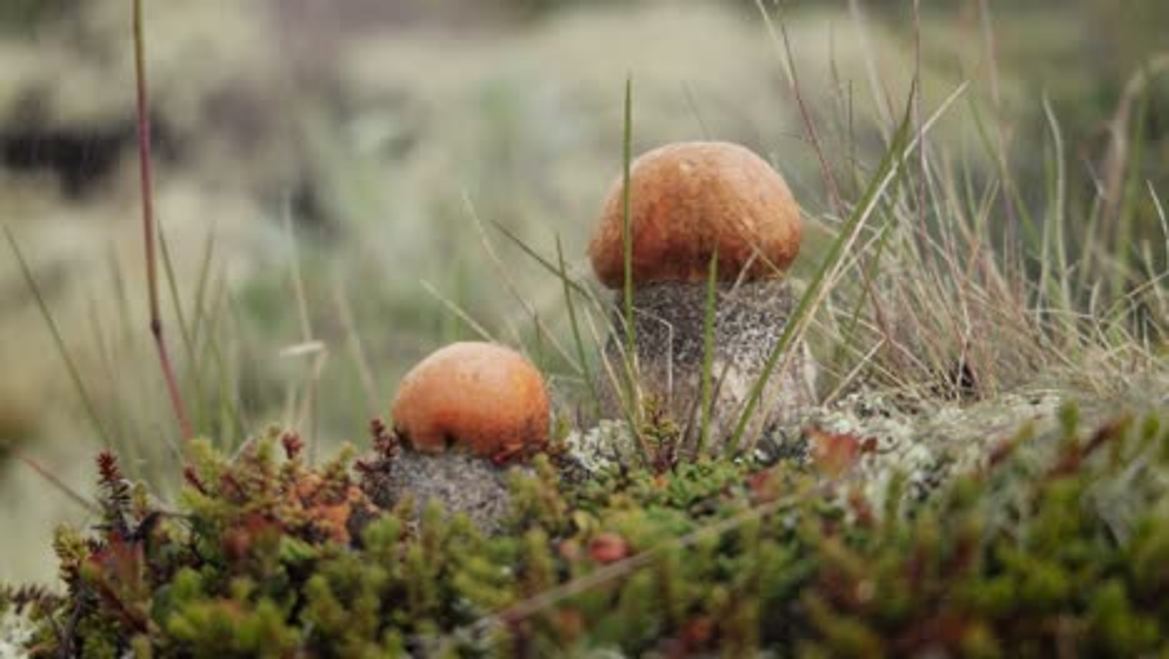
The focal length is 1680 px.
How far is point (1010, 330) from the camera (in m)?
0.48
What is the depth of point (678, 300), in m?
0.47
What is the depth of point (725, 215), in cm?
44.6
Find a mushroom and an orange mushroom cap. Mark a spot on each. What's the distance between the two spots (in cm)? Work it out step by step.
Mushroom: pixel (678, 275), depth ≈ 45.9 cm
Orange mushroom cap: pixel (698, 218), depth ≈ 44.6 cm
Offset across the image ≈ 1.6 cm
Depth offset = 45.9 − 44.6 = 1.3 cm
Total distance = √(offset across the image² + depth offset²) = √(1.6² + 1.3²) = 2.1 cm
